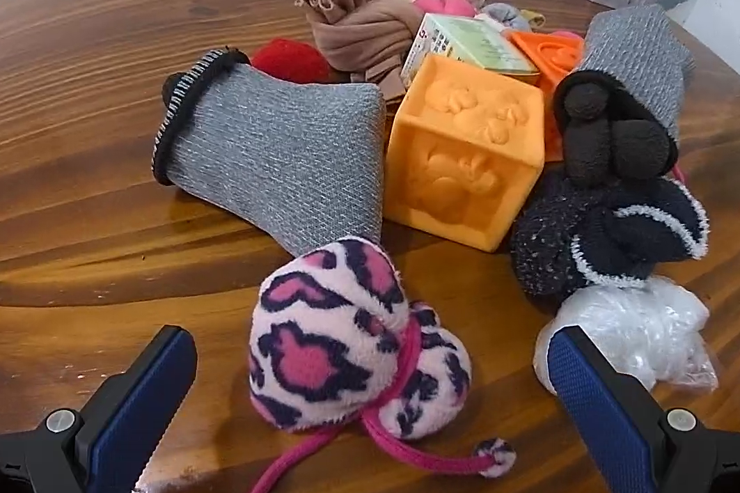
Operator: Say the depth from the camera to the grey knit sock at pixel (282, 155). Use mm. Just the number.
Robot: 147
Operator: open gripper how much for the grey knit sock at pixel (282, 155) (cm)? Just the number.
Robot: 5.9
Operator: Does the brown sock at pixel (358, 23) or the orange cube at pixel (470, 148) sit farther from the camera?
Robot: brown sock
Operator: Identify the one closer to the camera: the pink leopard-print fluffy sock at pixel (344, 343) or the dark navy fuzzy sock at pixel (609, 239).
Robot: pink leopard-print fluffy sock
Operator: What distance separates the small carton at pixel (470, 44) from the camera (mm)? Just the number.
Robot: 186
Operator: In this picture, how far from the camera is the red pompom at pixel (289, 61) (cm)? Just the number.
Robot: 20.0
